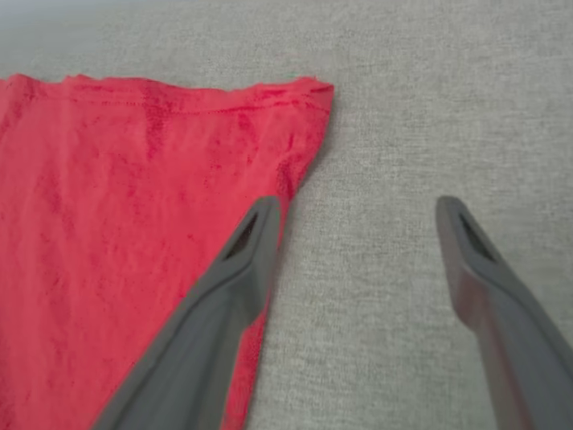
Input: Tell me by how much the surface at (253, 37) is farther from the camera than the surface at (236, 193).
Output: Roughly 4.2cm.
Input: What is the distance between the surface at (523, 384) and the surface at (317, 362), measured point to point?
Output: Roughly 10.9cm.
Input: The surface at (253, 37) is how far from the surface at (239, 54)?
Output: Roughly 1.6cm.
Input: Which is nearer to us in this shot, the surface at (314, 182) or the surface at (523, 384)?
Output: The surface at (523, 384).
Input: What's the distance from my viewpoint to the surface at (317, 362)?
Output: Roughly 16.1cm.
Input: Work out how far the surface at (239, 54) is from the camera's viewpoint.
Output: Roughly 24.0cm.
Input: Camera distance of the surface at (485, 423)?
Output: Roughly 13.3cm.
